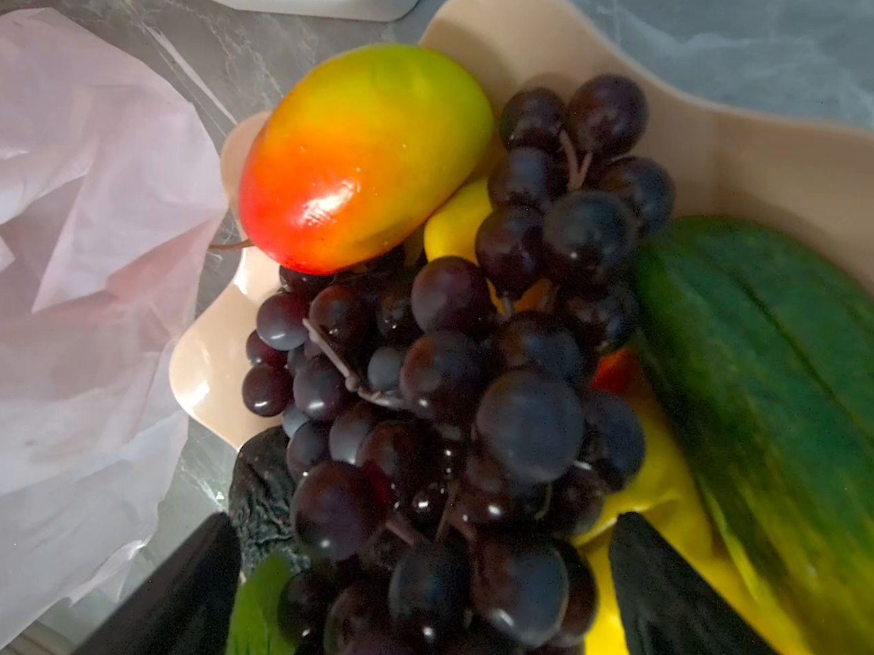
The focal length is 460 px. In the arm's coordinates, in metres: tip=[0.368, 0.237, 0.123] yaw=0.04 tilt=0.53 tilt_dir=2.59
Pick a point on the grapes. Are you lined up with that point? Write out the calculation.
Grapes: at (450, 409)
Spot straight below the gripper: (435, 539)
Offset right in the image ≈ 0.002 m
Offset up in the image ≈ 0.026 m
Image right, in the arm's axes = (cos(yaw), sin(yaw)) = (cos(0.04), sin(0.04)) = (0.999, 0.040)
Image up, in the arm's axes = (-sin(yaw), cos(yaw)) = (-0.040, 0.999)
Move = offset right × image right + offset up × image up = 0.002 × (0.999, 0.040) + 0.026 × (-0.040, 0.999) = (0.001, 0.026) m
Goal = tip + move = (0.368, 0.237) + (0.001, 0.026) = (0.369, 0.263) m
Distance to move = √(0.001² + 0.026²) = 0.026 m
Lined up (within 0.02 m)? 0.026 ≥ 0.02, so no
